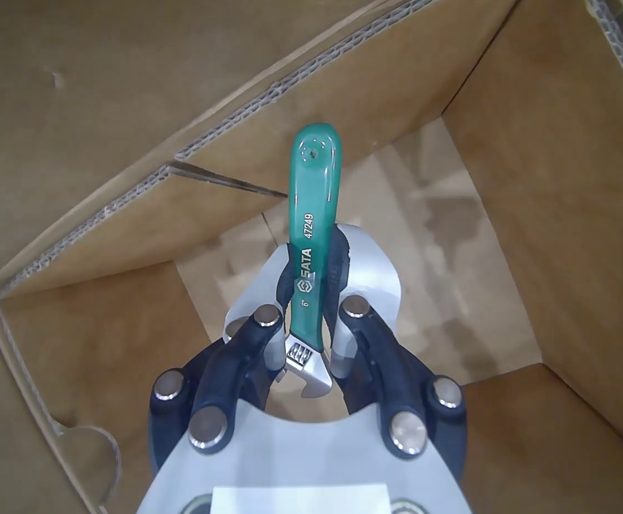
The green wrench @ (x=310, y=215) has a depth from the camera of 0.164 metres.
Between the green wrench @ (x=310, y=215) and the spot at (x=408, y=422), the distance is 0.118 metres.
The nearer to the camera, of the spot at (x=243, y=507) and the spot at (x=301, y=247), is the spot at (x=243, y=507).
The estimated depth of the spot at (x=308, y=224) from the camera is 0.167 metres.
